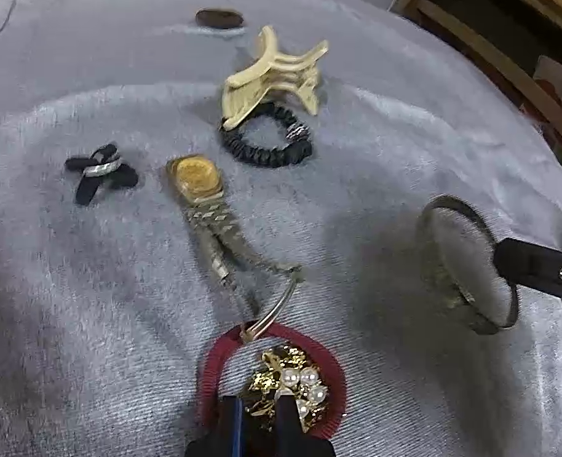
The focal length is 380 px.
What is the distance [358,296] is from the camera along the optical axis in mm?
158

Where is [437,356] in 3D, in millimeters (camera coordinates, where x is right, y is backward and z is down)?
(71, -151, 54)

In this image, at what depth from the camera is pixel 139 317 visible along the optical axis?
0.414 feet

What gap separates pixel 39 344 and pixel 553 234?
0.363 m

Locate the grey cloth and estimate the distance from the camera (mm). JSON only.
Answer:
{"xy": [7, 319], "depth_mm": 110}

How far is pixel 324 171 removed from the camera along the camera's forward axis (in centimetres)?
20.3

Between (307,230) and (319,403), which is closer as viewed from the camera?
(319,403)

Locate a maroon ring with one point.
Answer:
[213, 374]

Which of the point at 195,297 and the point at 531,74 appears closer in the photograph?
the point at 195,297

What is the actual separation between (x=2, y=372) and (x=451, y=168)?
0.948 ft

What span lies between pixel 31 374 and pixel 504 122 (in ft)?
1.689

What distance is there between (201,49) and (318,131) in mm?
125

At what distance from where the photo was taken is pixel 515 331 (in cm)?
17.7

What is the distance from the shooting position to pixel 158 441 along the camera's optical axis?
100mm

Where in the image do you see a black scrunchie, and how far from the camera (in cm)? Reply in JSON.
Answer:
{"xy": [265, 144], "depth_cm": 20.5}

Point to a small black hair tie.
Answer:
[99,174]

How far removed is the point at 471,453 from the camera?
0.127 metres

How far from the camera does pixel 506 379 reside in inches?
6.15

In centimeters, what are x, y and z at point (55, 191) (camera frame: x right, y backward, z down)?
(-10.4, -15.5, -2.2)

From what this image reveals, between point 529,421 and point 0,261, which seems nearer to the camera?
point 0,261

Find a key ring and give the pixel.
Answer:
(281, 298)

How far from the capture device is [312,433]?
0.116 meters

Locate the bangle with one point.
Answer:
(444, 251)
